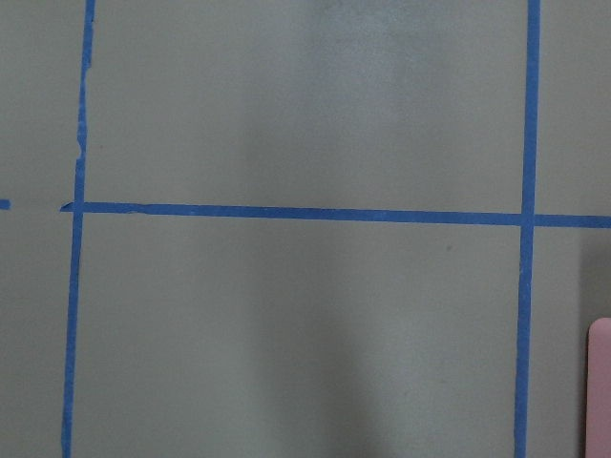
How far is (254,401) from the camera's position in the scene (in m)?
0.393

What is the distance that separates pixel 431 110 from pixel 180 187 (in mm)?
232

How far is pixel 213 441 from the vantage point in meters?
0.397

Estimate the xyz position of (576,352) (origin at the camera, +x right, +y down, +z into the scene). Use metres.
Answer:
(0.220, 0.102, 0.360)

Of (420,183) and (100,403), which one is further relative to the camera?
(100,403)

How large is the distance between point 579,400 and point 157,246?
15.13 inches

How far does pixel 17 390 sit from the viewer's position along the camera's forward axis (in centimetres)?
42.1

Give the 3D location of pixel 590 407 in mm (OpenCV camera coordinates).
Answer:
(226, 144, 350)

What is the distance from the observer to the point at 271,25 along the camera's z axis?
0.396 m

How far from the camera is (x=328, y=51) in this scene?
0.389 metres

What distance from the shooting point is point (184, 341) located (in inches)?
15.83

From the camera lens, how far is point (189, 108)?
0.404m

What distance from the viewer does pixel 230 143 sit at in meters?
0.399

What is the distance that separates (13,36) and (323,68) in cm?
30.5

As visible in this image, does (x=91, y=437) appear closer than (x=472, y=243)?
No

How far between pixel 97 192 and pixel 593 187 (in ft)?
1.424

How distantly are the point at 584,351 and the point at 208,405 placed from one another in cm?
32.3

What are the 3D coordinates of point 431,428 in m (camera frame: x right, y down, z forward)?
(0.106, 0.171, 0.373)

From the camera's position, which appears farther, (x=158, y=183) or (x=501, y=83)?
(x=158, y=183)

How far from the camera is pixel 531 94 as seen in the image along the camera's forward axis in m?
0.367

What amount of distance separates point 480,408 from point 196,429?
249 mm
